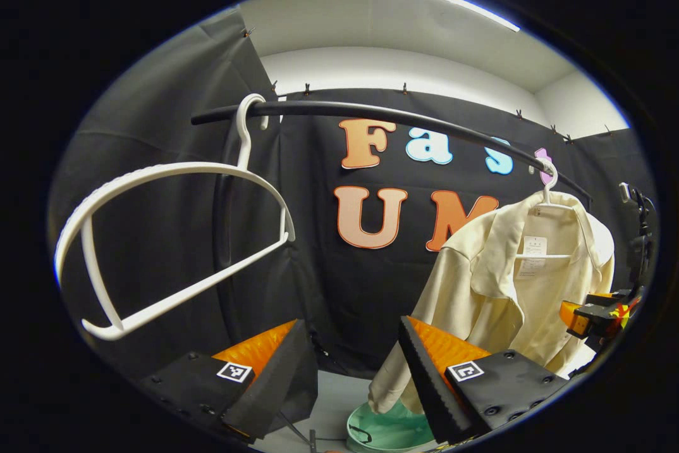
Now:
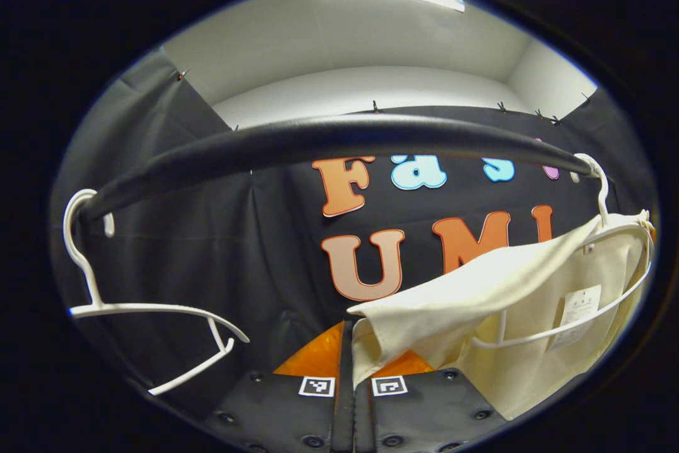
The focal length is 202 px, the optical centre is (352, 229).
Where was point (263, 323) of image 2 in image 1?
[268, 255]
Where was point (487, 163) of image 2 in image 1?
[490, 155]
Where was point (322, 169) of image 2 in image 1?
[347, 129]
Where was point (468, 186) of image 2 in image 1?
[468, 170]
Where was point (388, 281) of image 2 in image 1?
[386, 232]
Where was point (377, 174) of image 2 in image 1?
[394, 143]
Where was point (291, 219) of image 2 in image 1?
[310, 167]
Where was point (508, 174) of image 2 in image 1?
[506, 169]
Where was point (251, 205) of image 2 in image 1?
[276, 150]
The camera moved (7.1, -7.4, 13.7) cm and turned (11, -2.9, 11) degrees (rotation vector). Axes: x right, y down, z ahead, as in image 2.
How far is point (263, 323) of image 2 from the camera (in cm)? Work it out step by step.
Match in image 1: (268, 255)
Lens distortion: too large to triangulate
Estimated depth ≈ 69.1 cm
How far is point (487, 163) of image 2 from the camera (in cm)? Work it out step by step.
Match in image 1: (490, 155)
Lens distortion: too large to triangulate
Estimated depth ≈ 74.9 cm
